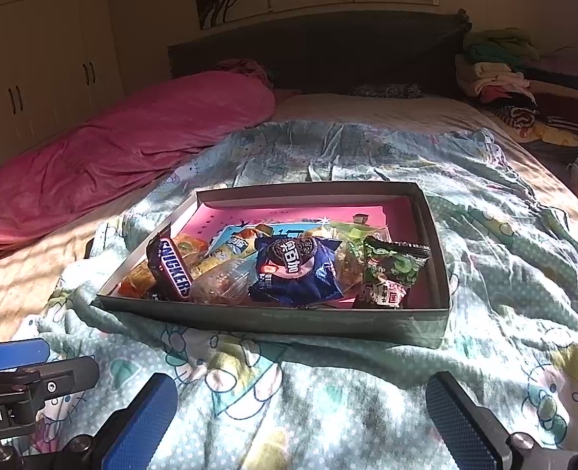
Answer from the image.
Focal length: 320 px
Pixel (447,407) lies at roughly 83 millimeters from the camera.
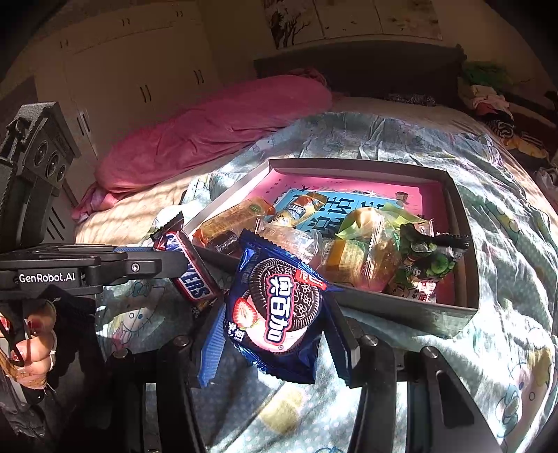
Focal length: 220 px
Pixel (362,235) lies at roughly 174 millimeters from the camera.
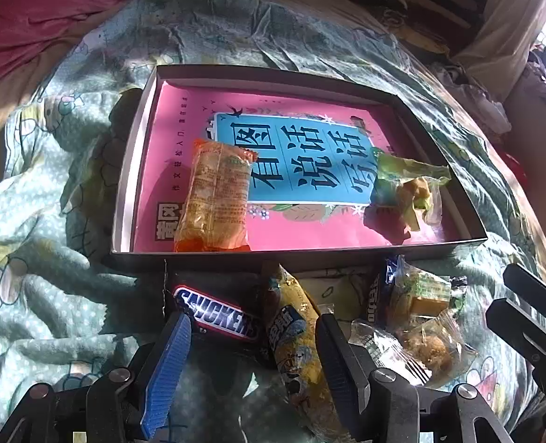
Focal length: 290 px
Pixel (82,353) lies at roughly 120 millimeters from the camera.
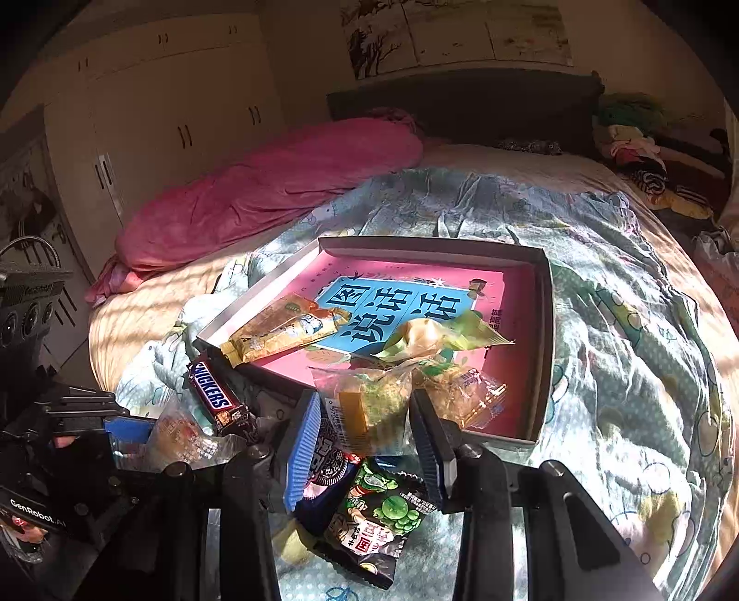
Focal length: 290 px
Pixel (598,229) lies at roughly 352 millimeters from the camera.
